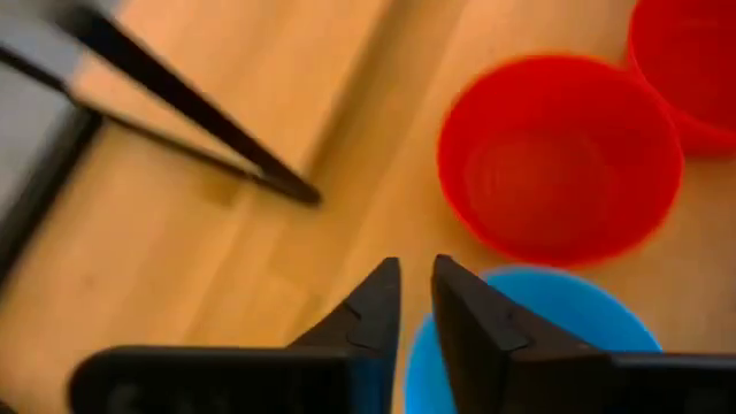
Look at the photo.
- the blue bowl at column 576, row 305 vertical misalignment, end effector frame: Down by 0.056 m
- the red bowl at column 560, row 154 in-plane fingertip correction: Right by 0.114 m; up by 0.007 m
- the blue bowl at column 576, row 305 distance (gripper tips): 0.130 m
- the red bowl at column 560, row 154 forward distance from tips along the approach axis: 0.147 m
